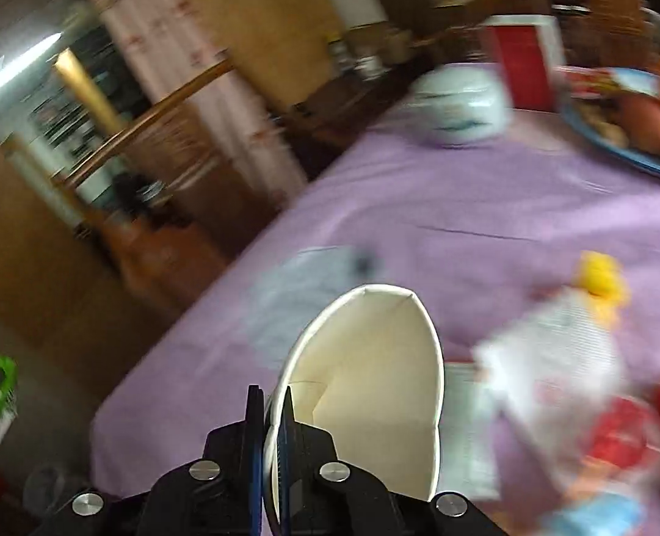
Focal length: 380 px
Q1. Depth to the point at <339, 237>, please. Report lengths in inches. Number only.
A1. 16.9

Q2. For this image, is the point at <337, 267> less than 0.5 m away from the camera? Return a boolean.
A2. True

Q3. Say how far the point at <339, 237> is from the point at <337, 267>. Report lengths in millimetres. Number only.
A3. 47

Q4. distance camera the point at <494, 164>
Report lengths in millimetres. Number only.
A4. 418

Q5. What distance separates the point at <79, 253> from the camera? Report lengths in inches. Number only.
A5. 54.4

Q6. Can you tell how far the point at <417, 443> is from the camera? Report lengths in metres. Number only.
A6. 0.135

